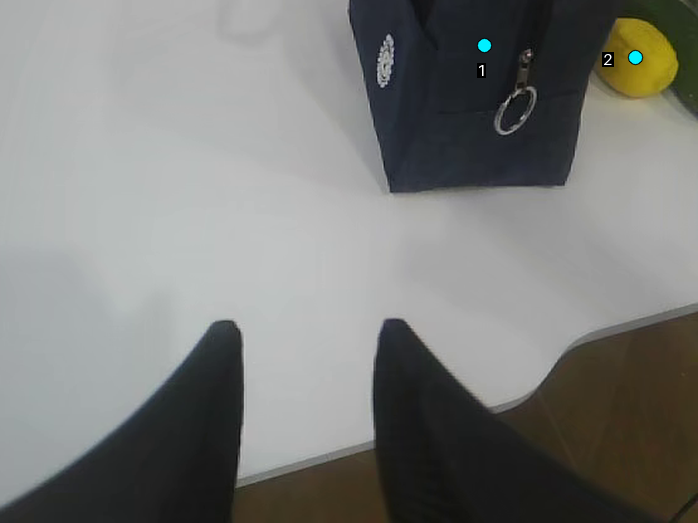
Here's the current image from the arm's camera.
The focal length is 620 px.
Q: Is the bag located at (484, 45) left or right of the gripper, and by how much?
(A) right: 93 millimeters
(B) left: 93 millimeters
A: A
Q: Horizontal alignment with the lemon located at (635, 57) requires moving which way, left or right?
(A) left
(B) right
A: B
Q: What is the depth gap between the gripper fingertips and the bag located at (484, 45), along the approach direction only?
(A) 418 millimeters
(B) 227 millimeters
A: B
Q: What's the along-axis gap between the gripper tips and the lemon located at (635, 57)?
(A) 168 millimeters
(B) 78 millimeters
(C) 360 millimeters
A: C
